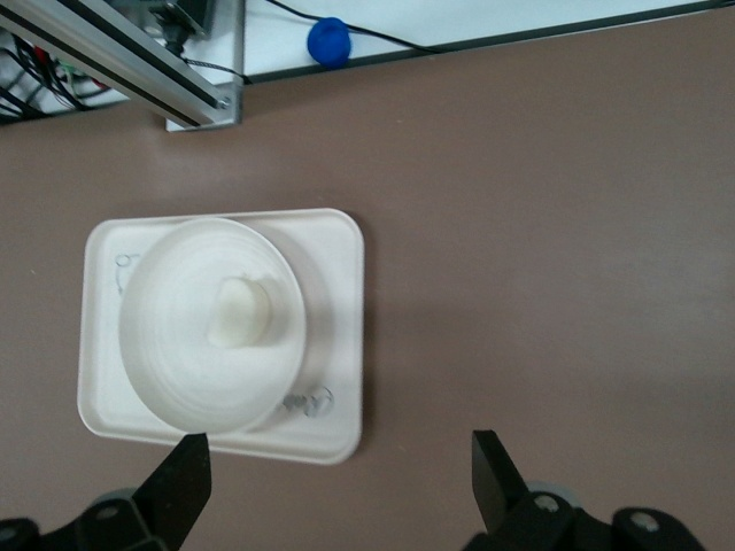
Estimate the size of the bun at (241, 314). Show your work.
True size ≈ 6.3 cm
Edges: (236, 347), (248, 279)
Size in pixels = √((248 - 236)² + (347 - 279)²) = 69 px
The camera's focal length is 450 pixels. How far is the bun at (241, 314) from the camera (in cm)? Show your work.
Distance = focal length × true size / size in pixels = 450 × 6.3 / 69 = 41.1 cm
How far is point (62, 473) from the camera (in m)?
0.47
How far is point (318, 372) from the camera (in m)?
0.39
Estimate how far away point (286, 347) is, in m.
0.40
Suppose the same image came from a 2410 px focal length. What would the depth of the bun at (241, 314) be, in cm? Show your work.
Distance = focal length × true size / size in pixels = 2410 × 6.3 / 69 = 220.0 cm
